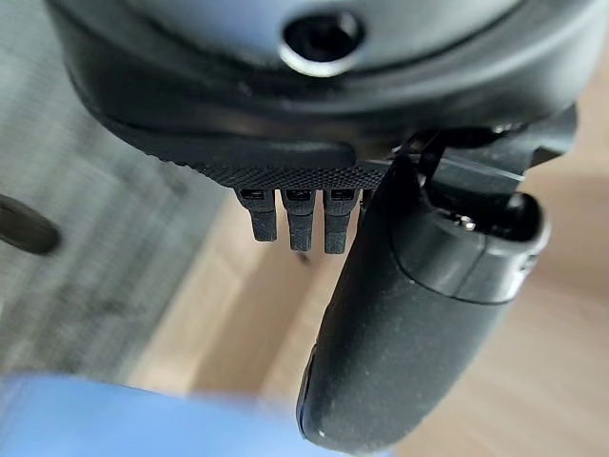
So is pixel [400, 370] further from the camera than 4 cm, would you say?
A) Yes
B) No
A)
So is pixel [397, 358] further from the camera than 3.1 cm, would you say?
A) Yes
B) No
A)
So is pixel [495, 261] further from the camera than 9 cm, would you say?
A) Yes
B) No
B)
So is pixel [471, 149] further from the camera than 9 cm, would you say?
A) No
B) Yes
A)
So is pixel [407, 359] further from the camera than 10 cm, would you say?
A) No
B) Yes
A)
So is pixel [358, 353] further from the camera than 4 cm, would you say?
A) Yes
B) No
A)
